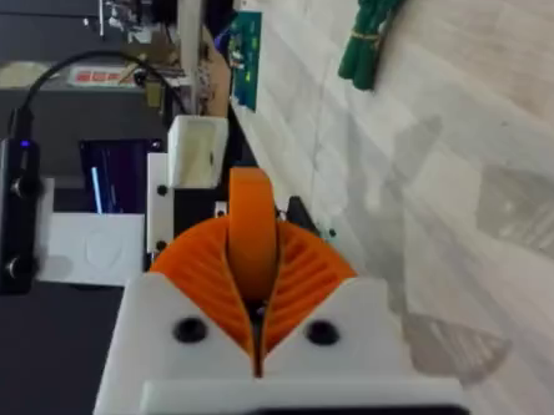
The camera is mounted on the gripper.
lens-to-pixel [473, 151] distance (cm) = 29.0
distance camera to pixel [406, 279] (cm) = 36.6
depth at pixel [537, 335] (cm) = 25.1
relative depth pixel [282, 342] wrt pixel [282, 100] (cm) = -50.9
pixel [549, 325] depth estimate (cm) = 24.4
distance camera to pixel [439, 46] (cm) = 31.8
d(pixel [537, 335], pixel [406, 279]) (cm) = 12.1
